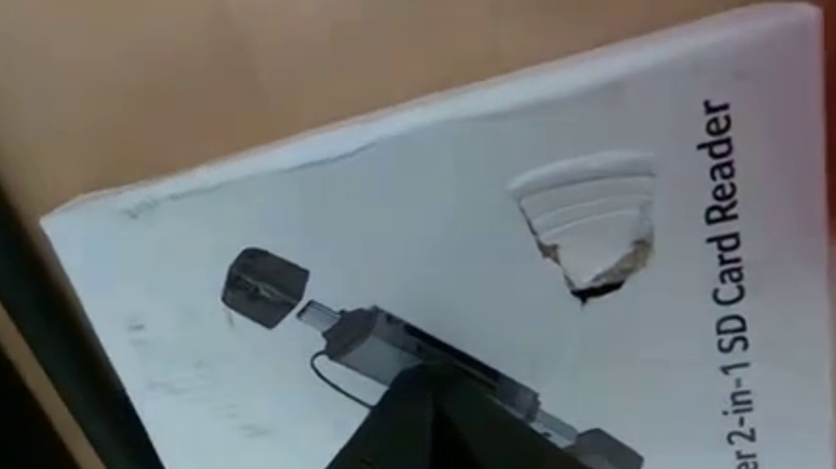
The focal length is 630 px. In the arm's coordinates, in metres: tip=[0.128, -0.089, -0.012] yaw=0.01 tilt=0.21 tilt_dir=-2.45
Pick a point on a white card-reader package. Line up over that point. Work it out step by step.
White card-reader package: at (516, 275)
Spot straight below the gripper: (425, 375)
Gap right in the image: about 0.014 m
Gap up in the image: about 0.022 m
Image right, in the arm's axes = (cos(yaw), sin(yaw)) = (cos(0.01), sin(0.01)) = (1.000, 0.010)
Image up, in the arm's axes = (-sin(yaw), cos(yaw)) = (-0.010, 1.000)
Move = gap right * image right + gap up * image up = 0.014 * (1.000, 0.010) + 0.022 * (-0.010, 1.000) = (0.014, 0.022) m
Goal = tip + move = (0.128, -0.089) + (0.014, 0.022) = (0.142, -0.067) m
Distance to move = sqrt(0.014^2 + 0.022^2) = 0.026 m
Lined up to begin with (within 0.02 m)? 0.026 >= 0.02, so no
